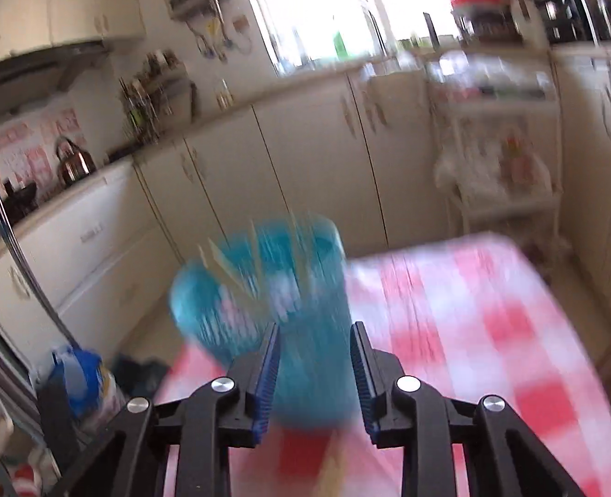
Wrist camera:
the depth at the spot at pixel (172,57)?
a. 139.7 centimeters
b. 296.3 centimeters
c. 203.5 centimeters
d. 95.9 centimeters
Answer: a
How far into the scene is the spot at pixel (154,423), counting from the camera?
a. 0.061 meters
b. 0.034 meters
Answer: a
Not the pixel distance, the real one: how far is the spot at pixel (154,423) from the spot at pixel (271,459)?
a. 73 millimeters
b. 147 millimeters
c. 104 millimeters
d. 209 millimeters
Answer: d
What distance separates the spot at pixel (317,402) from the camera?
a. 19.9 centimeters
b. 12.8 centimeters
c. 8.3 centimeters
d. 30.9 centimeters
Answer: a
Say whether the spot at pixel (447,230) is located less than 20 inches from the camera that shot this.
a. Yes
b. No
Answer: b
